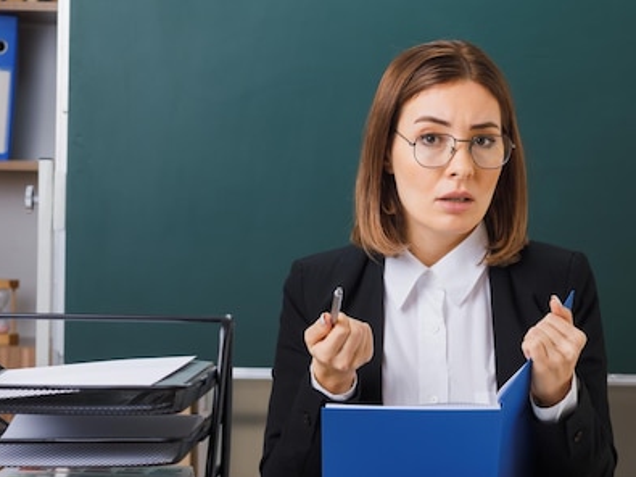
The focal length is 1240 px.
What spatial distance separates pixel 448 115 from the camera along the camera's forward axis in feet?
7.01

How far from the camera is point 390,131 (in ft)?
7.29

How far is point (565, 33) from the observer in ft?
10.0

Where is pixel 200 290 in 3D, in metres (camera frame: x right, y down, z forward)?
(-0.29, 0.13, 3.08)

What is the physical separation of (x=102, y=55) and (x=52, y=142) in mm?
791

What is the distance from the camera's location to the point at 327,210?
10.1ft

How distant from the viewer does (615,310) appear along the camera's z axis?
3021mm

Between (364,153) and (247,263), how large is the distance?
873 millimetres

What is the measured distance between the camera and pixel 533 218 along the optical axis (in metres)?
3.04

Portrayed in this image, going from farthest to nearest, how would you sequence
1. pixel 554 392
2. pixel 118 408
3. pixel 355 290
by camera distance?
pixel 355 290
pixel 554 392
pixel 118 408

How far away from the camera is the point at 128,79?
311 cm

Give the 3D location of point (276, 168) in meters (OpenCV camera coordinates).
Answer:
(-0.10, -0.17, 3.08)

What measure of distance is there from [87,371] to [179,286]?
1710 mm

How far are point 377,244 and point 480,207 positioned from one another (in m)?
0.21

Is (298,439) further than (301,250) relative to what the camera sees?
No

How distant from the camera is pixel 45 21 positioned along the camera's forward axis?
3.81m

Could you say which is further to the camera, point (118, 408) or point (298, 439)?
point (298, 439)

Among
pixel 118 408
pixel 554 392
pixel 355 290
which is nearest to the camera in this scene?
pixel 118 408

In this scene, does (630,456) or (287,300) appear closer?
(287,300)

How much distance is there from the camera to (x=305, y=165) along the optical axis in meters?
3.07

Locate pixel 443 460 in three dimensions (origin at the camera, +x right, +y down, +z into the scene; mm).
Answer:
(166, 292, 1635)

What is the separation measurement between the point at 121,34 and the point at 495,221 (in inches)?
50.1

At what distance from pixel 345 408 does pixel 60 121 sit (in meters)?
1.76
